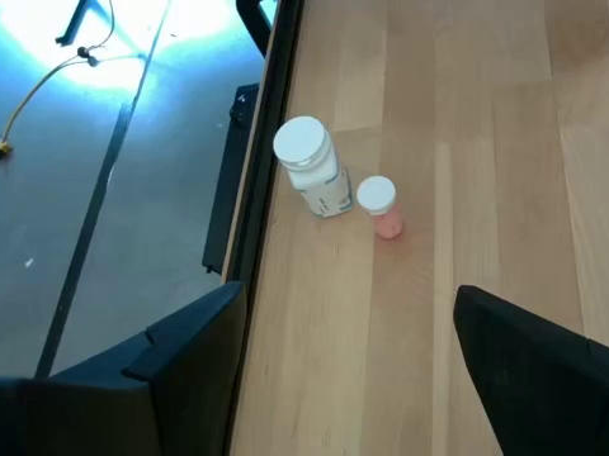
**Looking at this photo, is the spot at (127, 324) or the spot at (176, 65) farther from where the picture was taken?**
Between the spot at (127, 324) and the spot at (176, 65), the more distant from the lens is the spot at (176, 65).

**Looking at this photo, is the spot at (152, 89) or the spot at (289, 271) farther from where the picture was taken?**
Between the spot at (152, 89) and the spot at (289, 271), the more distant from the lens is the spot at (152, 89).

**Looking at this photo, is the spot at (561, 39) or the spot at (306, 139) farther from where the picture was taken?**
Between the spot at (561, 39) and the spot at (306, 139), the more distant from the lens is the spot at (561, 39).

**What is the distance between the camera and the spot at (594, 272)? Use cm.**
The distance from the camera to the spot at (594, 272) is 26.9 cm.

